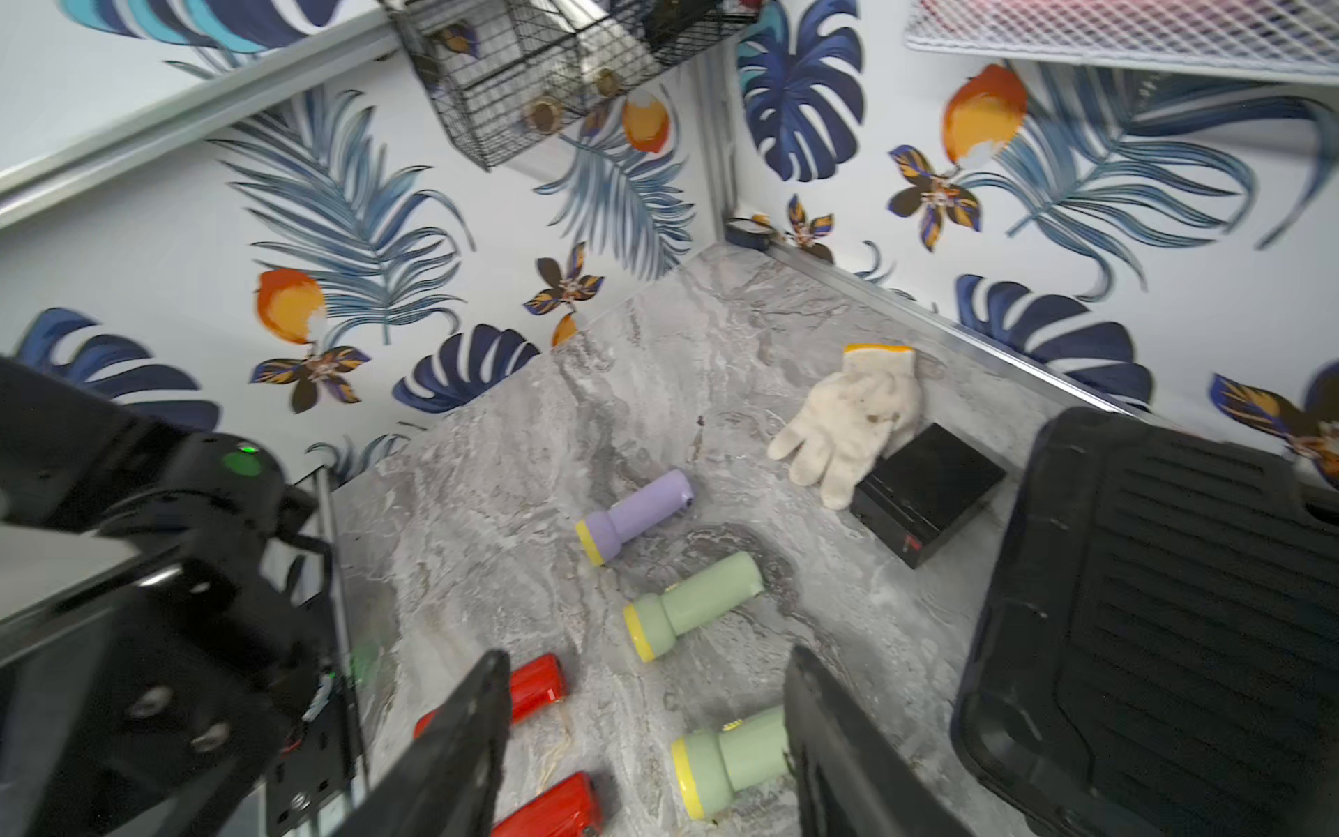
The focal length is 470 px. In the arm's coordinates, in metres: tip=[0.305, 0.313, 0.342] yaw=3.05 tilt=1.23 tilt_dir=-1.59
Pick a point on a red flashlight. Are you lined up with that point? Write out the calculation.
Red flashlight: pixel (565, 809)
Where the gripper would land if it went straight down: (748, 828)
Error right in the picture: about -0.126 m
Error up in the picture: about 0.009 m
Picture right, in the arm's axes = (cos(yaw), sin(yaw)) = (cos(3.05), sin(3.05)) = (-0.996, 0.091)
Picture up, in the arm's axes = (-sin(yaw), cos(yaw)) = (-0.091, -0.996)
Move = error right * picture right + error up * picture up = -0.126 * (-0.996, 0.091) + 0.009 * (-0.091, -0.996) = (0.125, -0.020) m
Target = tip + move = (0.305, 0.313) + (0.125, -0.020) = (0.430, 0.293) m
Distance to move = sqrt(0.125^2 + (-0.020)^2) = 0.127 m
Lined up (within 0.02 m)? 0.127 >= 0.02, so no
